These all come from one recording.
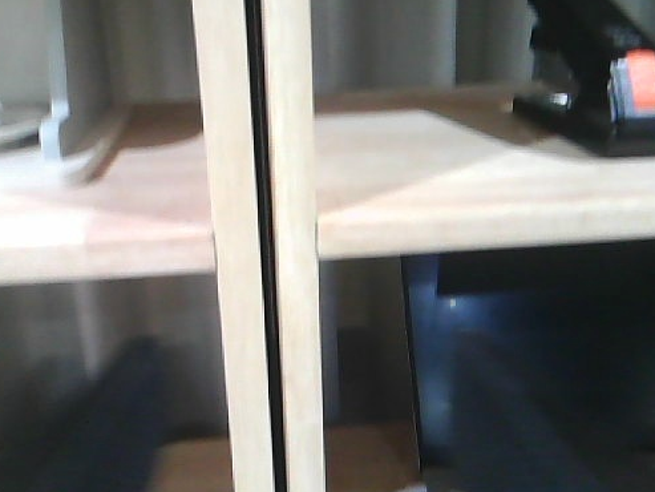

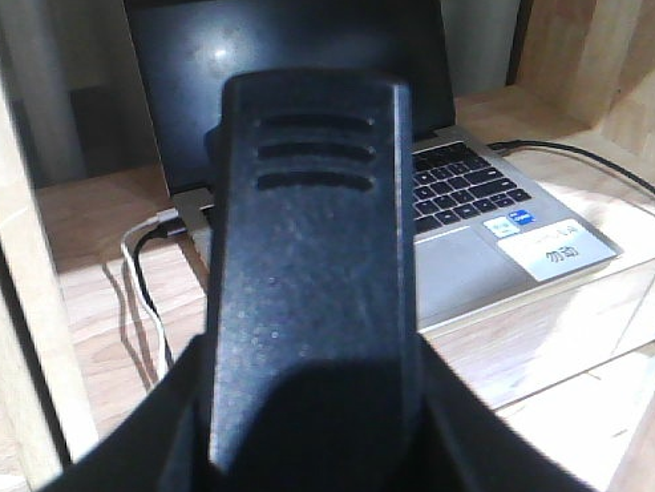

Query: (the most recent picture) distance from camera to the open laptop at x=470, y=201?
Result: 58.5 centimeters
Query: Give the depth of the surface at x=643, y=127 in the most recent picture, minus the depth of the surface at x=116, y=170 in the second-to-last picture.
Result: 31.1 centimeters
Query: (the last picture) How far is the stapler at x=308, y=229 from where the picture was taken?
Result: 9.8 centimeters
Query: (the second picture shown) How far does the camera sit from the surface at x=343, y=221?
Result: 9.8 centimeters
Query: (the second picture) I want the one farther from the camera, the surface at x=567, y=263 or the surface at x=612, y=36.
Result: the surface at x=612, y=36
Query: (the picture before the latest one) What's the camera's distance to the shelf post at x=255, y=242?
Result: 26.3 centimeters
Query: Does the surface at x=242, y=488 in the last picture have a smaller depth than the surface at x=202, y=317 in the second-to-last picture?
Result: yes
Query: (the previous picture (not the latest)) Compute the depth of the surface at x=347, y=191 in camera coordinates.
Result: 30.3 centimeters
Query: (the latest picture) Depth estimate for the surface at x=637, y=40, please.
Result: 64.1 centimeters
